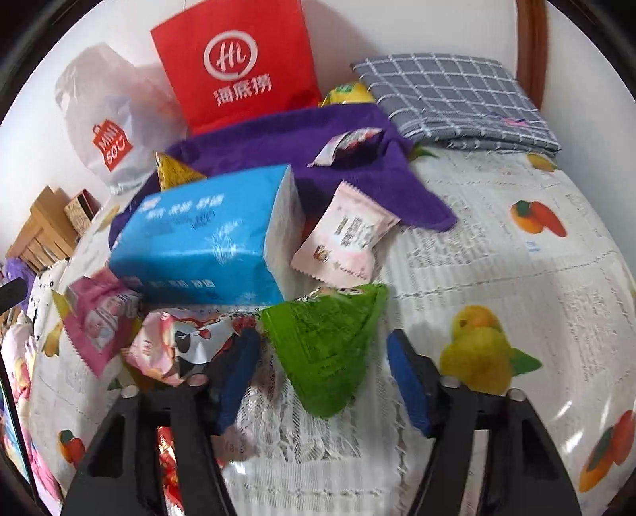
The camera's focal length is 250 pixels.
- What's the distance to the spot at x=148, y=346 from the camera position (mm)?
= 104
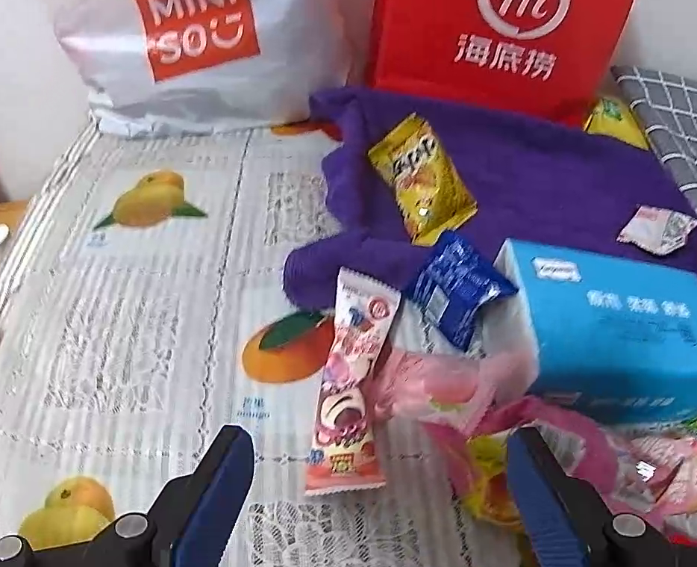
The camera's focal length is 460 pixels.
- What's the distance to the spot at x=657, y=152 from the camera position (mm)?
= 400
